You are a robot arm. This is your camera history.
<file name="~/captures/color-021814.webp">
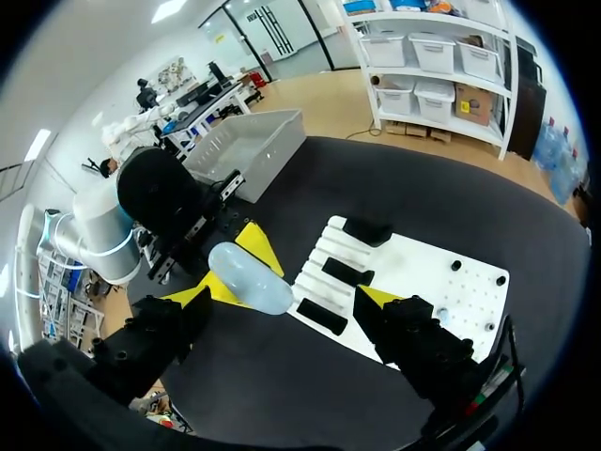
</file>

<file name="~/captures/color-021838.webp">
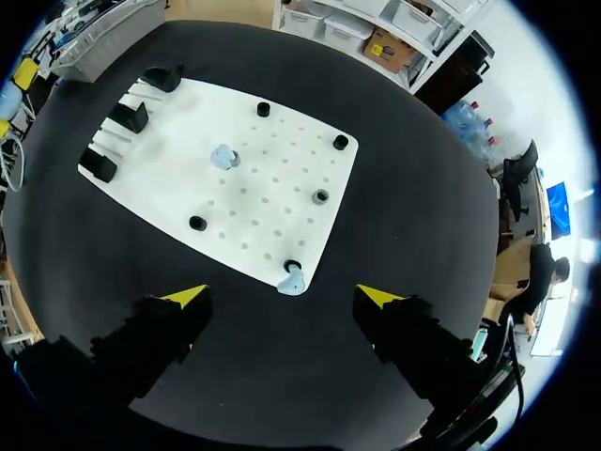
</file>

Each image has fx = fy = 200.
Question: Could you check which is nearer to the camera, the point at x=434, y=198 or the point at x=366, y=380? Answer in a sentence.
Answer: In the comparison between the point at x=434, y=198 and the point at x=366, y=380, the closer to the camera is the point at x=366, y=380.

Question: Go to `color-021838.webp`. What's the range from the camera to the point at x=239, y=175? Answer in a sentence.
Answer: The camera is separated from the point at x=239, y=175 by 6.3 inches.

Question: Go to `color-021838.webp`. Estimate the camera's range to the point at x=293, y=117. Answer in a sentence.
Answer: From where the picture was taken, the point at x=293, y=117 is about 7.0 inches away.

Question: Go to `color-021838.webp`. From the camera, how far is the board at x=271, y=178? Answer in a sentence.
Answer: Along the camera's viewing axis, the board at x=271, y=178 is 6.5 inches out.

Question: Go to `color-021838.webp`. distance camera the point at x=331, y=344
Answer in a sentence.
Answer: Relative to the camera, the point at x=331, y=344 sits at a depth of 6.1 inches.

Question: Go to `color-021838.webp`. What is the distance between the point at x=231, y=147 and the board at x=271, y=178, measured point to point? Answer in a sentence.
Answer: A straight line from the point at x=231, y=147 to the board at x=271, y=178 would be 1.9 inches long.

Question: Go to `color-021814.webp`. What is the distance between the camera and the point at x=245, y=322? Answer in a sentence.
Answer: Measured from the camera, the point at x=245, y=322 is 10.6 inches away.

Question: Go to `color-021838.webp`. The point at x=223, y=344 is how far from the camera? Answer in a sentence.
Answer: From the lens, the point at x=223, y=344 is about 5.6 inches away.

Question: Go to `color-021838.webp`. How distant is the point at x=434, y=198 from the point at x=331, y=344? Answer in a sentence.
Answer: The direct distance between the point at x=331, y=344 and the point at x=434, y=198 works out to 8.2 inches.

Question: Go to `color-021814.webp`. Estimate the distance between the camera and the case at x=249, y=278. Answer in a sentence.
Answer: The estimated depth of the case at x=249, y=278 from the camera is 3.9 inches.

